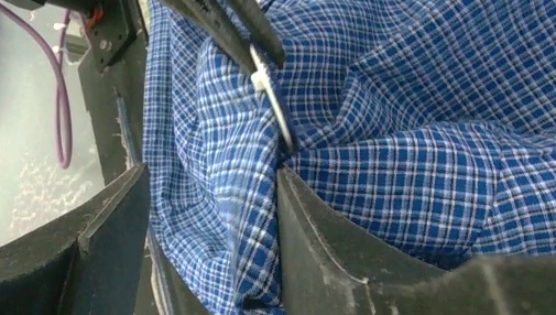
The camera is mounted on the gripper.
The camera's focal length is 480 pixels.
| the spot at (286, 214) depth value | 11.9 centimetres |
| estimated depth of the spot at (217, 84) | 18.4 centimetres |
| the spot at (301, 167)/the spot at (50, 293) closer to camera | the spot at (50, 293) |
